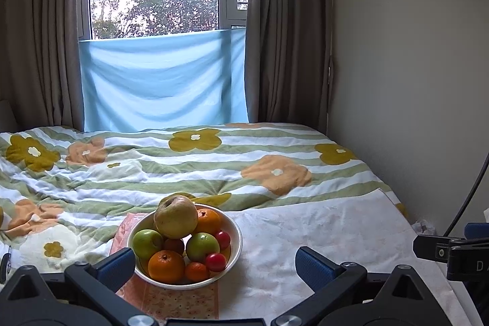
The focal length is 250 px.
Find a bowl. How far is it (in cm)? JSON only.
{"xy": [232, 254], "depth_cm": 41.3}
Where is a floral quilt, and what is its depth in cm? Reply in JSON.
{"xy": [52, 194], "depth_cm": 91.2}
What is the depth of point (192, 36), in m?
1.383
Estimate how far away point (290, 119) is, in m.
1.601
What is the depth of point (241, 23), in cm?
137.3
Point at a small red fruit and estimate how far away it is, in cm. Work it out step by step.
Position in the image: (215, 261)
Endpoints: (205, 262), (226, 262)
Apparent size = 226 - 205 = 21 px
Physical size ≈ 3.2 cm
Distance = focal length · physical size / apparent size = 250 · 3.2 / 21 = 38.1 cm
